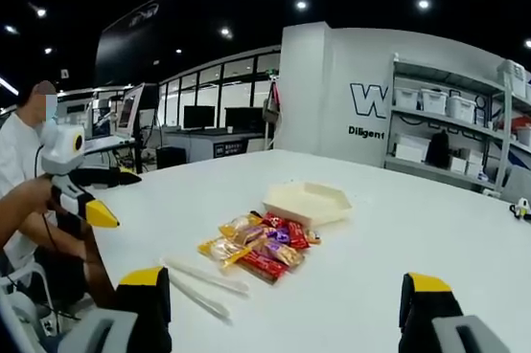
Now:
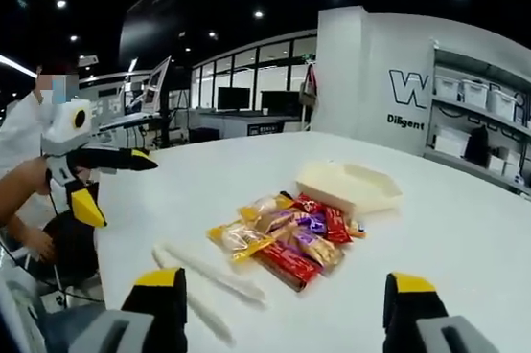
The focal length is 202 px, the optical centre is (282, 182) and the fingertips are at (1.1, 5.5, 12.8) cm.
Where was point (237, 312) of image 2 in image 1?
[230, 301]
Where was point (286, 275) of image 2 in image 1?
[262, 273]
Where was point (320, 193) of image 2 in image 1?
[283, 211]
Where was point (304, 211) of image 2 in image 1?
[271, 226]
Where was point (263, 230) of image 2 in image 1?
[241, 242]
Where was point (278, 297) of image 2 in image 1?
[257, 289]
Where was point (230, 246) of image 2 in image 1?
[218, 256]
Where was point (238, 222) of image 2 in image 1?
[221, 238]
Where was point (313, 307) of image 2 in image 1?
[284, 295]
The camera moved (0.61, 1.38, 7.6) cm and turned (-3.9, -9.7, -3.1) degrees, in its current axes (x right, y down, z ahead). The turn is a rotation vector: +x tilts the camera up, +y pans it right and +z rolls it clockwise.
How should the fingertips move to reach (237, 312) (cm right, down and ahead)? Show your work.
In image 1: (230, 301)
Lens distortion: significant, but it mostly cancels in the depth
Without the rotation = (230, 301) rotated by (3.9, 9.7, 3.1) degrees = (261, 278)
Parallax in y = 278 - 312 = -34 px
Pixels from centre = 278 - 182 = 96 px
Depth = (focal length * move down - pixels from centre * move ahead) / parallax = (202 * 1.38 - 96 * 7.6) / (-34) = (278.76 - 729.6) / (-34) = -450.84 / (-34) = 13.3 cm
Right of the camera ~ -3.6 cm
Down from the camera ~ 10.3 cm
From the fingertips = (right, down, depth) - fingertips = (-3.6, 10.3, 13.3) - (1.1, 5.5, 12.8) = (-4.7, 4.8, 0.5) cm
Is that point where the fingertips would close? no
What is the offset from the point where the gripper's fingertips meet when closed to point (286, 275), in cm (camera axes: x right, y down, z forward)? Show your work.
In image 1: (262, 273)
Lens distortion: too large to triangulate
Depth ~ 17.8 cm
Right of the camera ~ 0.3 cm
Down from the camera ~ 8.8 cm
From the fingertips = (right, down, depth) - fingertips = (0.3, 8.8, 17.8) - (1.1, 5.5, 12.8) = (-0.8, 3.3, 5.0) cm
Is that point where the fingertips would close? no
